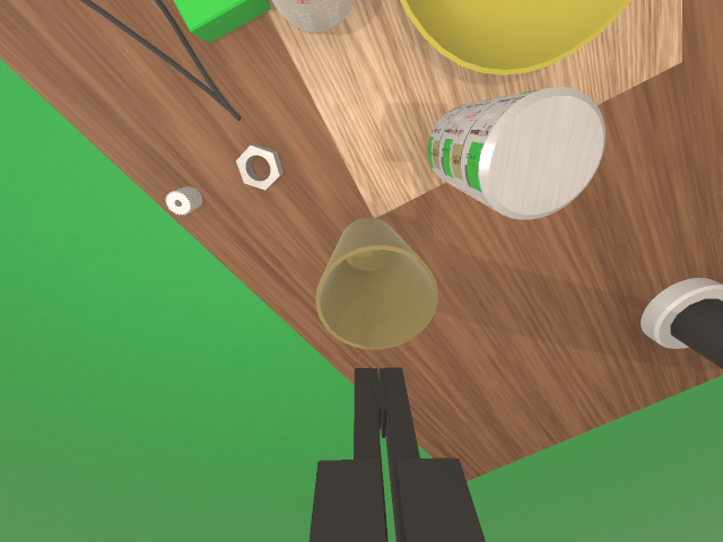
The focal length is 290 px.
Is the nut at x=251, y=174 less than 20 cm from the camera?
No.

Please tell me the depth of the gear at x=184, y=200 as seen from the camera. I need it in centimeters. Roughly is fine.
Looks like 25 cm.

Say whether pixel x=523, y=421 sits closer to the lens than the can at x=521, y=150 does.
No.

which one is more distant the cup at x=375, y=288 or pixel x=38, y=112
Pixel x=38, y=112 is further.

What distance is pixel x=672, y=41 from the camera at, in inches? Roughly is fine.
9 in.

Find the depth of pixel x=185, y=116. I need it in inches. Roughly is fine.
Estimated at 10 in.

